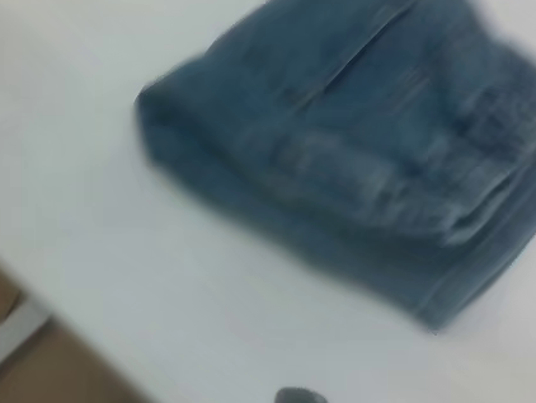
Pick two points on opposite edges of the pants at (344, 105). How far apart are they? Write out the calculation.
True span ≈ 27.1 cm
Edge pixels: (238, 21), (522, 248)
Span in pixels = sqrt((522 - 238)^2 + (248 - 21)^2) = 364 px
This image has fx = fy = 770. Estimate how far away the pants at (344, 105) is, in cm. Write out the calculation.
Depth = focal length * true span / span in pixels = 770 * 27.1 / 364 = 57.3 cm
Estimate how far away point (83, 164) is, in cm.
56.4
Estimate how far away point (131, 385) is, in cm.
46.2
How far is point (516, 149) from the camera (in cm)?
51.4
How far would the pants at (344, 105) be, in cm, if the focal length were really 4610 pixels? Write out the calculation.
Depth = focal length * true span / span in pixels = 4610 * 27.1 / 364 = 343.2 cm
